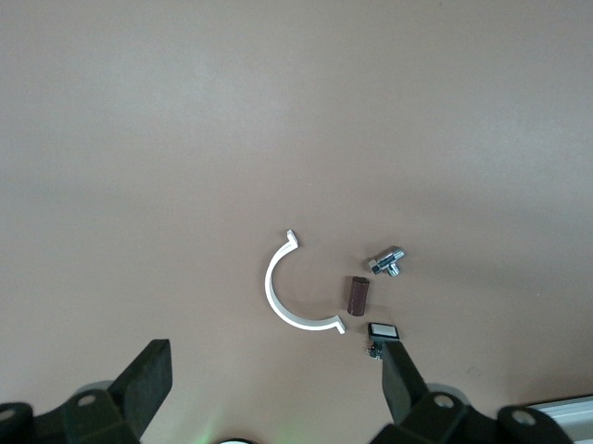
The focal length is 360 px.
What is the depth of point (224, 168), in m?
0.582
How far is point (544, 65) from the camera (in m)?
0.520
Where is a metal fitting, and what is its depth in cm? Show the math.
Location: (384, 263)
Opposite edges: (374, 272), (402, 256)
Size in pixels = √((402 - 374)² + (272 - 256)²) = 32 px
True size ≈ 5.3 cm
Depth = focal length × true size / size in pixels = 360 × 5.3 / 32 = 59.6 cm
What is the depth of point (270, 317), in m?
0.640
